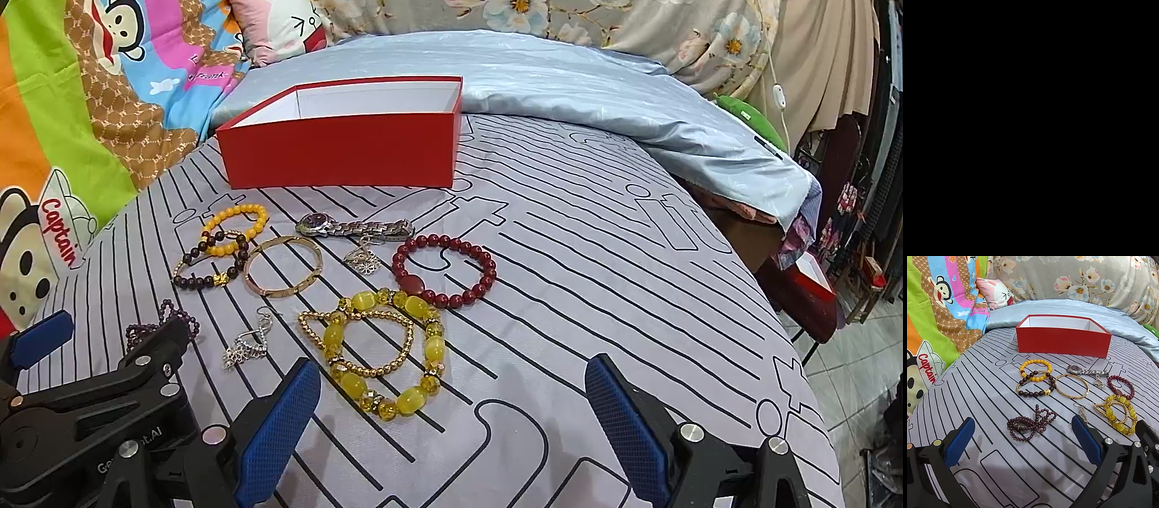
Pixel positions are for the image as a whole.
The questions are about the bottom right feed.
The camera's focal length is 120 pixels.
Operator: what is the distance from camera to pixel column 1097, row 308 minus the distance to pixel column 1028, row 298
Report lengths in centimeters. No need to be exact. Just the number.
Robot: -19
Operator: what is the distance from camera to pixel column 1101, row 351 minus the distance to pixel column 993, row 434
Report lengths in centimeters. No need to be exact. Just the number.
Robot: 11
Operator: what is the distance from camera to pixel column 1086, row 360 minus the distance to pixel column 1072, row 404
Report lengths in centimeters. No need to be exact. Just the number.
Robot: 8
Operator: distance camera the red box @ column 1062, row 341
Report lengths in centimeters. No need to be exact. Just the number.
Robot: 25
